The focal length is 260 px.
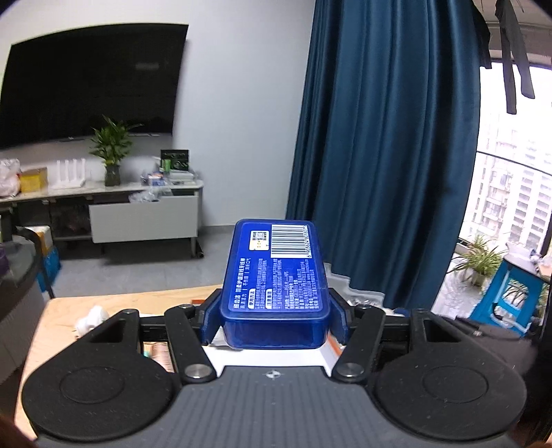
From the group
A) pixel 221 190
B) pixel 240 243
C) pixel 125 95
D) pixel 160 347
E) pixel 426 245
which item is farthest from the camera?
pixel 221 190

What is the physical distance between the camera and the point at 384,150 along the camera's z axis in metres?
1.121

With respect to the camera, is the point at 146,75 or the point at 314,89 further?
the point at 314,89

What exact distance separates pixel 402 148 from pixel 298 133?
2.849ft

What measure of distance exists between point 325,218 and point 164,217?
0.975 m

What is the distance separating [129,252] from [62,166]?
0.776m

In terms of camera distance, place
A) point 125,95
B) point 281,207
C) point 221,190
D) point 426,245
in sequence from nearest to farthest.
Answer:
point 426,245 < point 125,95 < point 221,190 < point 281,207

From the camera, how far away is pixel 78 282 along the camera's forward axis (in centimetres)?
109.1

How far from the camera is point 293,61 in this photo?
161.9 centimetres

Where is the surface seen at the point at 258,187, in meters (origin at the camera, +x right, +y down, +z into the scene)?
(-0.121, -0.367, 1.937)

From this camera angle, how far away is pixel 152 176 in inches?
53.82

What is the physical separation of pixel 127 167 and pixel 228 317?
176.9 centimetres

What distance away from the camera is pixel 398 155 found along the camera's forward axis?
43.02 inches

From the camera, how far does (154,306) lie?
499mm

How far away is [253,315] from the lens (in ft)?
0.380

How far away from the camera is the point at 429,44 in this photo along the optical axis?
2.560ft

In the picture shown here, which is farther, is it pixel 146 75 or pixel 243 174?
pixel 243 174

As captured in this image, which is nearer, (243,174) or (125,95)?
(125,95)

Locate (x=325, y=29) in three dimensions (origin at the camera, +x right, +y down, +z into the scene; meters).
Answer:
(0.348, -1.433, 1.332)

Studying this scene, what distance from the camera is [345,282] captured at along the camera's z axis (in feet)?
4.825

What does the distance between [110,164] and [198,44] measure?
995 mm

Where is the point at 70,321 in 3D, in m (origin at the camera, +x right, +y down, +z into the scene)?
(-0.422, 0.176, 0.385)

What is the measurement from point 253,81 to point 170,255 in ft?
4.337
